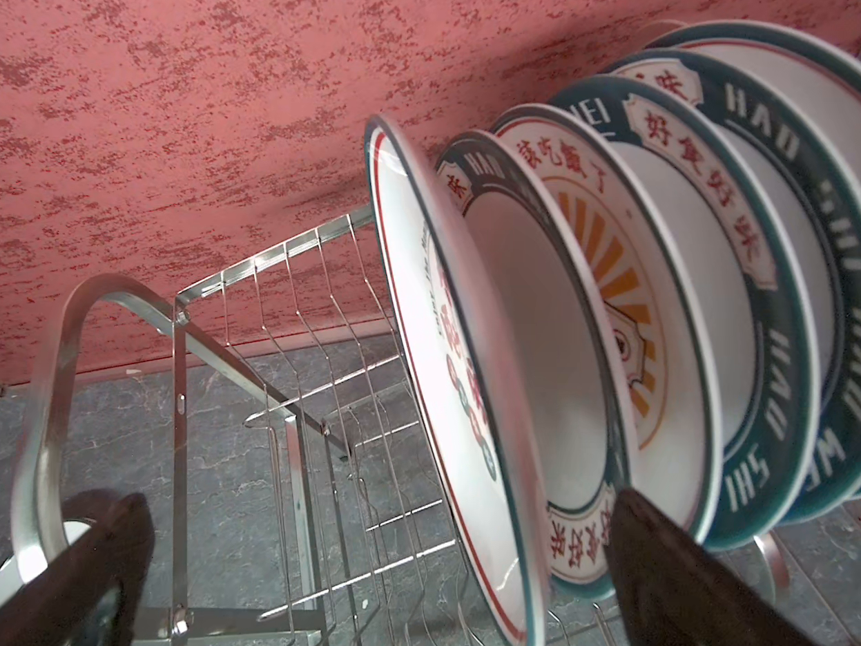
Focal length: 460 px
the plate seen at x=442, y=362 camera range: 10.2 inches
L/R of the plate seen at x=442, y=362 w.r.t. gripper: right
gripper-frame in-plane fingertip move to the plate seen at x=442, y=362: right by 1.5 inches, then down by 2.9 inches
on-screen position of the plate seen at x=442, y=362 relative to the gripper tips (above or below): above
